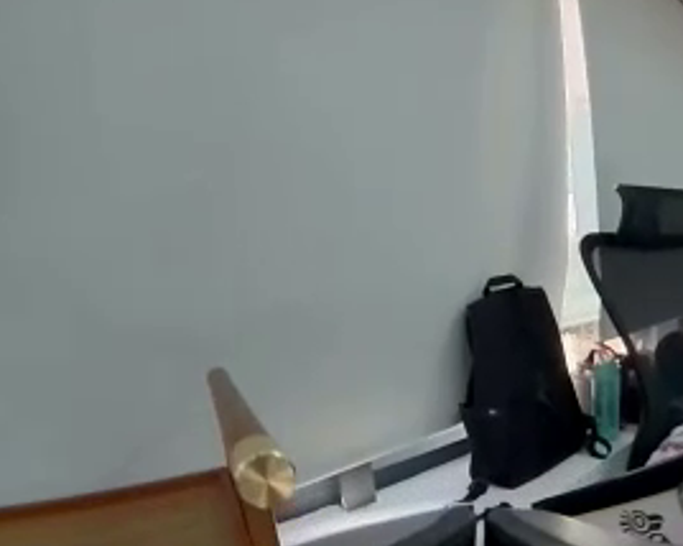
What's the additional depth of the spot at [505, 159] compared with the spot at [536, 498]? About 309 millimeters further away.
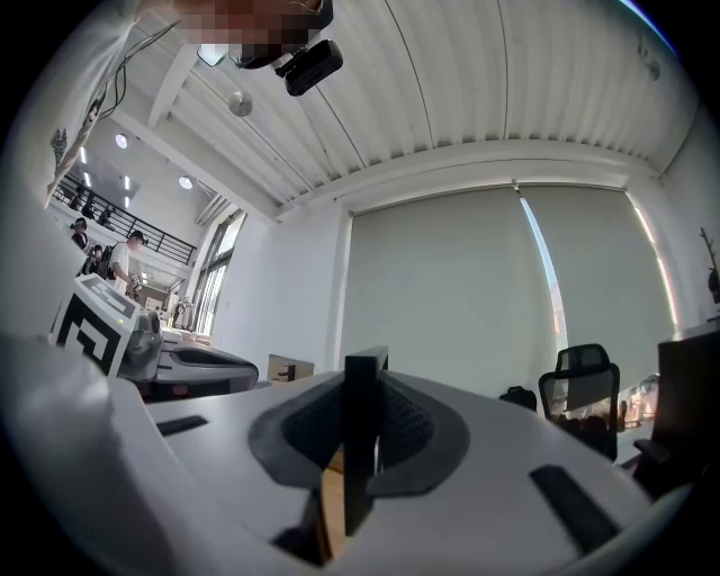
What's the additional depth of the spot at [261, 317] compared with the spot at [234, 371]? About 1724 millimeters further away.
